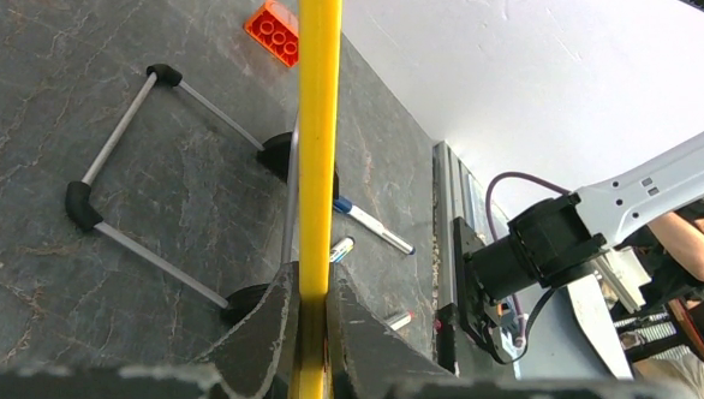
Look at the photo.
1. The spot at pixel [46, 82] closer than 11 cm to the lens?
No
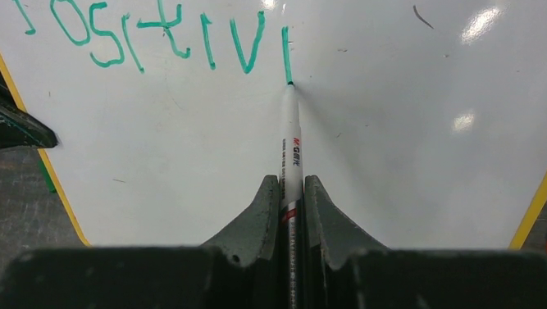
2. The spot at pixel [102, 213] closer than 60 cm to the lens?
Yes
